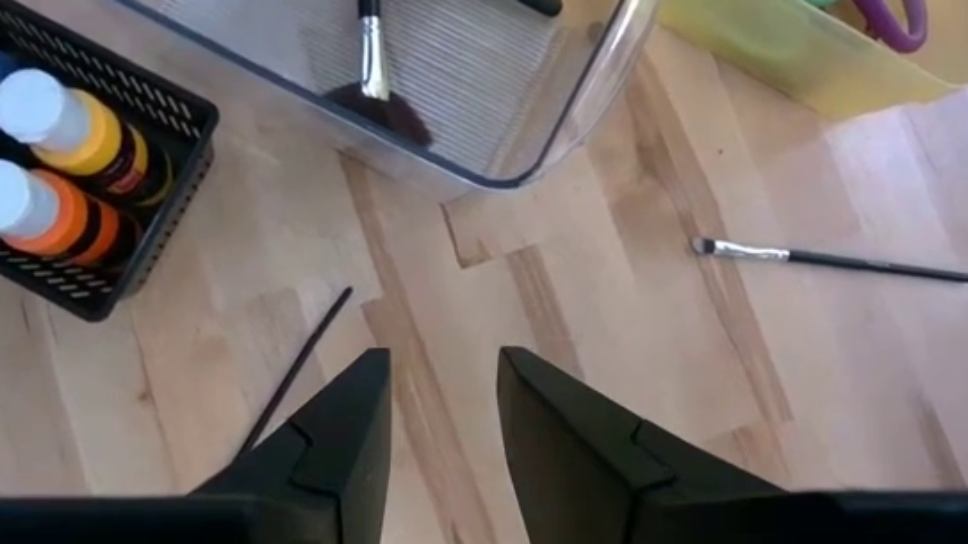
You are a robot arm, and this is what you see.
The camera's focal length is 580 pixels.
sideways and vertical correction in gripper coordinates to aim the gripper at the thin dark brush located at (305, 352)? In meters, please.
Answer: Left: 0.063 m, then down: 0.088 m
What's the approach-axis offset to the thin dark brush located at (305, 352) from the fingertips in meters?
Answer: 0.180 m
